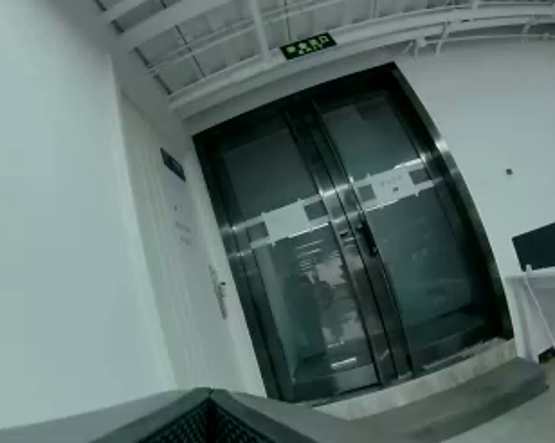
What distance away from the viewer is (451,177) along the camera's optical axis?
6.597 feet

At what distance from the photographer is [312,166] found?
2.237 meters

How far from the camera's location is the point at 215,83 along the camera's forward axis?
6.175ft

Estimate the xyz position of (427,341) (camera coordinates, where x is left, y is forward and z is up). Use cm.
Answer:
(-115.0, 183.1, -84.8)

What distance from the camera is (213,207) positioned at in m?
2.155

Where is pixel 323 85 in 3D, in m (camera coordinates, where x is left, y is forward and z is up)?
(-0.422, 2.300, 1.178)

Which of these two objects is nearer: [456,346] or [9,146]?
[9,146]

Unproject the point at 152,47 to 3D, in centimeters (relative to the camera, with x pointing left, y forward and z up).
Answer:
(80.3, 160.1, 123.1)

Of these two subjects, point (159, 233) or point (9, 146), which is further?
point (159, 233)

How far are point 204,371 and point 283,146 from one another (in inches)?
73.38

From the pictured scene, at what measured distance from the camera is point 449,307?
187.6cm

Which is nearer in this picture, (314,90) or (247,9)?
(247,9)

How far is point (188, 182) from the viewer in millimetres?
1775

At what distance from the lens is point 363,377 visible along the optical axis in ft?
5.993

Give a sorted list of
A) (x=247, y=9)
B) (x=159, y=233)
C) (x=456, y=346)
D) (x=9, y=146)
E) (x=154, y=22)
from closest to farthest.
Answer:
1. (x=9, y=146)
2. (x=159, y=233)
3. (x=154, y=22)
4. (x=247, y=9)
5. (x=456, y=346)

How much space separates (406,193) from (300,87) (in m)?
1.245

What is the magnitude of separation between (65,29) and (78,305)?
1077 millimetres

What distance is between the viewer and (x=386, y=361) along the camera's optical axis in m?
1.827

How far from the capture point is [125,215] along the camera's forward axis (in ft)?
2.690

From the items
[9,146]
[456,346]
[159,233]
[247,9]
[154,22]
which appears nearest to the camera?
[9,146]

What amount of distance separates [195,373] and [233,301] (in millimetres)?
778

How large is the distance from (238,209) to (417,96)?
1786 mm

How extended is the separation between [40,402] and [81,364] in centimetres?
13.5
